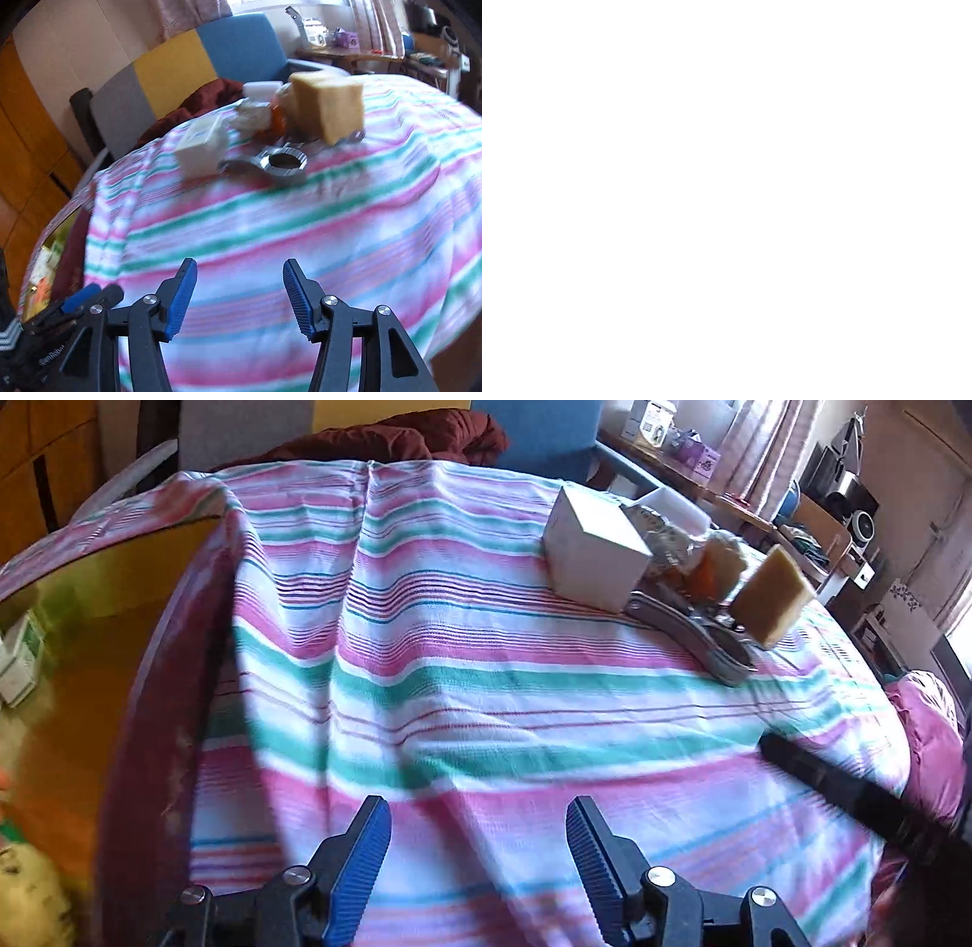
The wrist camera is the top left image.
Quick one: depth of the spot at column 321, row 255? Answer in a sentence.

The distance between the lens and the spot at column 321, row 255 is 13.2 centimeters.

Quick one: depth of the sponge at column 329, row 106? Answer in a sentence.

The distance between the lens and the sponge at column 329, row 106 is 15.9 centimeters.

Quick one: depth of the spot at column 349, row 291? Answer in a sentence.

The distance between the lens and the spot at column 349, row 291 is 10.4 centimeters.

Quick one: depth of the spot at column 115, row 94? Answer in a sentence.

The distance between the lens and the spot at column 115, row 94 is 79.7 centimeters.

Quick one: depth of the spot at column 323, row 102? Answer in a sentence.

The distance between the lens and the spot at column 323, row 102 is 15.5 centimeters.

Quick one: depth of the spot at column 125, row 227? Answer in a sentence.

The distance between the lens and the spot at column 125, row 227 is 25.0 centimeters.

